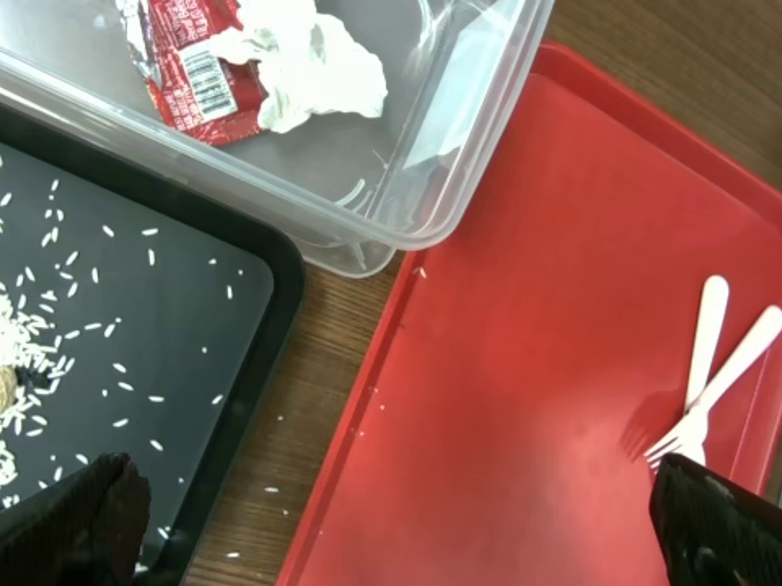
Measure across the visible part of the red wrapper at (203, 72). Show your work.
Physical span ≈ 4.2 cm
Edge pixels: (160, 72), (254, 72)
Apparent span = 254 - 160 = 94 px
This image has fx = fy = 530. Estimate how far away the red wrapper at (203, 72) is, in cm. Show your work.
Depth = focal length × physical span / apparent span = 530 × 4.2 / 94 = 23.7 cm
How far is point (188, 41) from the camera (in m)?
0.235
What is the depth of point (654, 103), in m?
0.351
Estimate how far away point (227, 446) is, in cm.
25.2
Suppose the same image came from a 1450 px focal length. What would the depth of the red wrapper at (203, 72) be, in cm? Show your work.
Depth = focal length × physical span / apparent span = 1450 × 4.2 / 94 = 64.8 cm
